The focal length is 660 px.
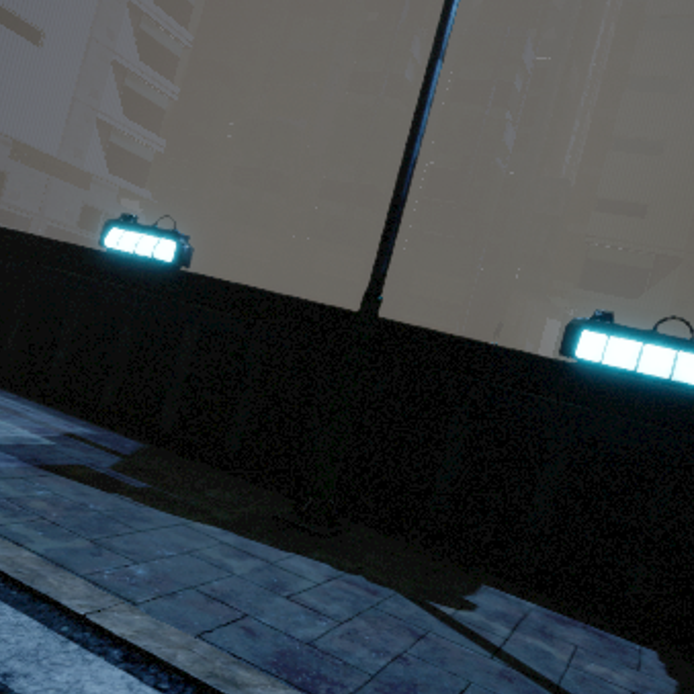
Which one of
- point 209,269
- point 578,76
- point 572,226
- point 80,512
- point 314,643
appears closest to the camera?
point 314,643

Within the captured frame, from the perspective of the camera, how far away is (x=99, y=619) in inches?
130

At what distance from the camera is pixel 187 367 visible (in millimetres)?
7448

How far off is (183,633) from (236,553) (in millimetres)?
1383

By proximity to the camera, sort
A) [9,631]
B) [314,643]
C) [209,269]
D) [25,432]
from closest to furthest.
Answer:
[9,631]
[314,643]
[25,432]
[209,269]

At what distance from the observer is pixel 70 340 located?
832 cm

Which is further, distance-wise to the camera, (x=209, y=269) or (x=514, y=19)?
(x=209, y=269)

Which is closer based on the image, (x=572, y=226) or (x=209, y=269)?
(x=572, y=226)

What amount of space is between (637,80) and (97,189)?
179 ft

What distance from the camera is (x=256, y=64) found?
81737 millimetres

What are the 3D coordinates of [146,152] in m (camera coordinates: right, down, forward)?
(-21.33, -21.09, 74.67)

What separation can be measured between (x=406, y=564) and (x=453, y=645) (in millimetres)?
1445

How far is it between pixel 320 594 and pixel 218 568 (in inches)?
27.3

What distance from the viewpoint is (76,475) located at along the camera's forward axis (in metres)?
5.72

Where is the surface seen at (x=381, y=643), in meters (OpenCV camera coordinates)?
(0.22, 1.73, 3.77)

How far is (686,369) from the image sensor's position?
16.9 ft

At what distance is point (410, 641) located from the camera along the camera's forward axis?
12.7 feet

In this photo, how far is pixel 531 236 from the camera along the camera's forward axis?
65.4m

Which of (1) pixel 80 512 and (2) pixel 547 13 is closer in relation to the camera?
(1) pixel 80 512

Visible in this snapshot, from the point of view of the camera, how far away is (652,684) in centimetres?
403

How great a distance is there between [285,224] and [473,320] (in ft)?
83.8

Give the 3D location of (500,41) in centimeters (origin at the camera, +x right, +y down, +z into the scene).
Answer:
(1528, -2968, 6335)

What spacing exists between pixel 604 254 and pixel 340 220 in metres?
26.9
